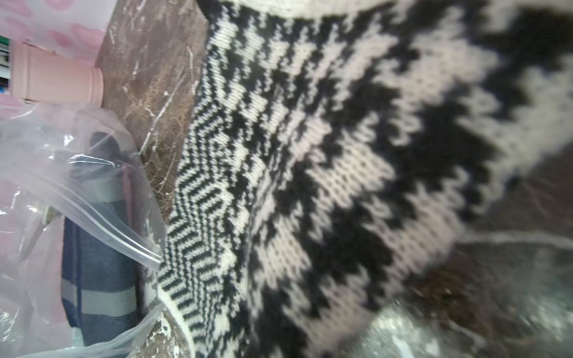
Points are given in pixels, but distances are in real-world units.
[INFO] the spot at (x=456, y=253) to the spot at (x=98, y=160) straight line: 39cm
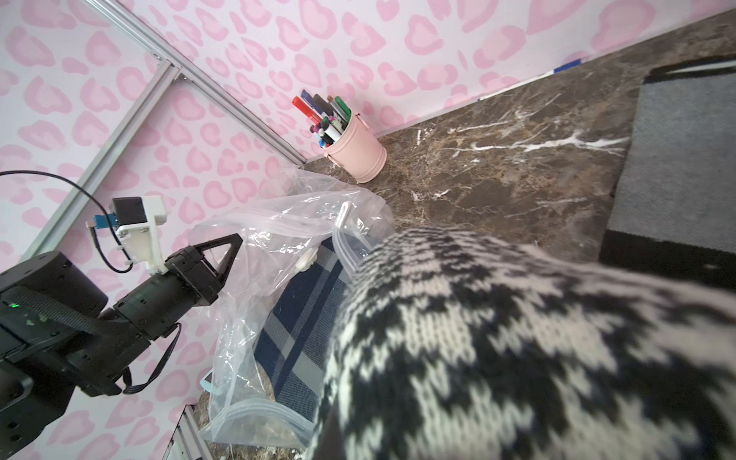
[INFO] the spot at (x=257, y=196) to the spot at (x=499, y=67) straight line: 69cm
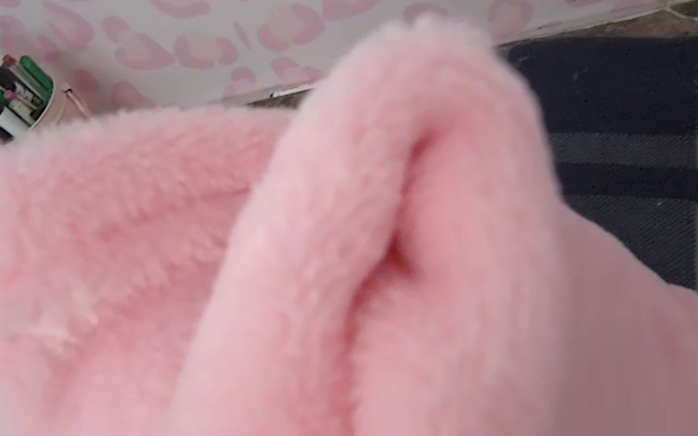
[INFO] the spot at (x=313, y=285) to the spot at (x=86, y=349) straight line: 3cm
